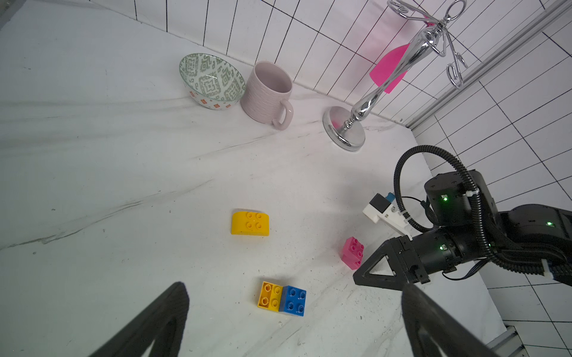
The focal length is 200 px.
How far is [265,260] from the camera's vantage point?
12.92 inches

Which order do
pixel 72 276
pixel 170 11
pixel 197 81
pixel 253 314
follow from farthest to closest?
1. pixel 170 11
2. pixel 197 81
3. pixel 253 314
4. pixel 72 276

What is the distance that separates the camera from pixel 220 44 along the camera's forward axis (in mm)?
495

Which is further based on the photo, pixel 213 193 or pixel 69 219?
pixel 213 193

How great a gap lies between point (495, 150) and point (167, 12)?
0.990 metres

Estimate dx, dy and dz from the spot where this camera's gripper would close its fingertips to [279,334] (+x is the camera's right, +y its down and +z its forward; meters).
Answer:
(-0.024, 0.162, 0.197)

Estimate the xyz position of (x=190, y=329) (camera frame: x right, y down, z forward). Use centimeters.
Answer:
(-13.0, 17.3, 24.6)

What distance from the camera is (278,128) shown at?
0.470 m

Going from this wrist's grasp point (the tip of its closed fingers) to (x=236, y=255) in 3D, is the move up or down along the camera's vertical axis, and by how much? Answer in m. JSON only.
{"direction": "down", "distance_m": 0.060}

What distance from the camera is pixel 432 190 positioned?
0.274m

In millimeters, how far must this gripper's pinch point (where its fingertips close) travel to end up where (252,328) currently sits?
242

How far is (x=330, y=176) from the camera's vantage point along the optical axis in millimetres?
495

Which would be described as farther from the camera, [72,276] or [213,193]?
[213,193]

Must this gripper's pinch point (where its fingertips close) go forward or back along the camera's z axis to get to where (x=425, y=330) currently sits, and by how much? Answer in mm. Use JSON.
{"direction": "back", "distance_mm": 24}

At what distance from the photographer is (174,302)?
0.266ft

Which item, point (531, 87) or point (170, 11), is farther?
point (531, 87)

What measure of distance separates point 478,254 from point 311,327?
25.3 cm

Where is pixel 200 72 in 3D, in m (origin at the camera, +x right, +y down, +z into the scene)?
(-0.189, -0.198, 0.394)

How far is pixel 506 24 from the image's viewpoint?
1.929ft

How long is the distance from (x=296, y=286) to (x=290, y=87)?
36.0 cm

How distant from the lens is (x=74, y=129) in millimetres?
277

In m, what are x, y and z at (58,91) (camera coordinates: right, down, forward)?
(-0.340, -0.119, 0.288)

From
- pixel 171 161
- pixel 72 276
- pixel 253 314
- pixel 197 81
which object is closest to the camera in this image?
pixel 72 276

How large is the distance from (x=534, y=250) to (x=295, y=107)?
1.603ft

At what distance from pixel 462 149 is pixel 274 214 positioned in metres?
0.762

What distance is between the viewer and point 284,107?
1.381 ft

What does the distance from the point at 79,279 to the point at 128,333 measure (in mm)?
246
